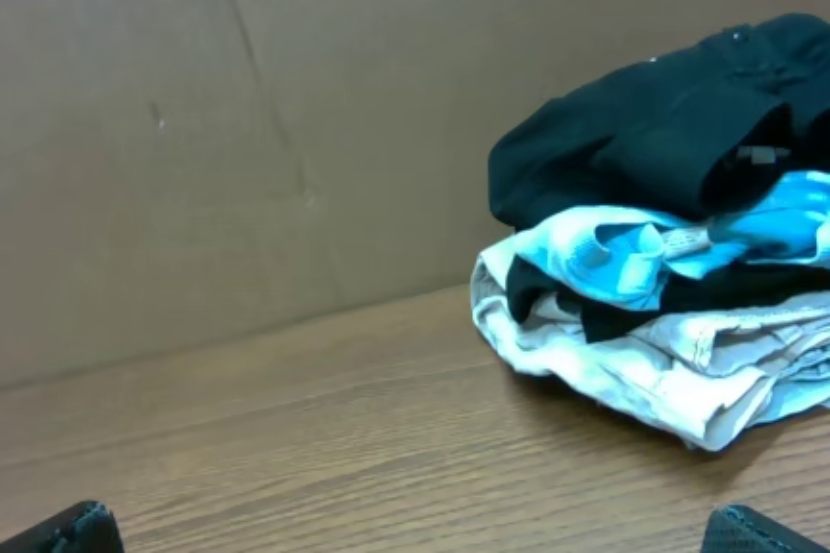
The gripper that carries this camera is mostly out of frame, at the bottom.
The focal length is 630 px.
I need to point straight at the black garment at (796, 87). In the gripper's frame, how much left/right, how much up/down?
The sideways and vertical offset from the gripper's axis to the black garment at (796, 87) is 21.0 cm right and 4.1 cm up.
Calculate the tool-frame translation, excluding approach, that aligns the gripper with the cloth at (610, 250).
The sideways and vertical offset from the gripper's axis to the cloth at (610, 250) is 10.4 cm right and 3.7 cm down.
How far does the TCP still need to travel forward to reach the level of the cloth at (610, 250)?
The forward offset of the cloth at (610, 250) from the gripper's fingertips along the gripper's axis is 24.0 cm.
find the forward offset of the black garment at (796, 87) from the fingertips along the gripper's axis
The axial distance from the jaws to the black garment at (796, 87) is 28.8 cm.
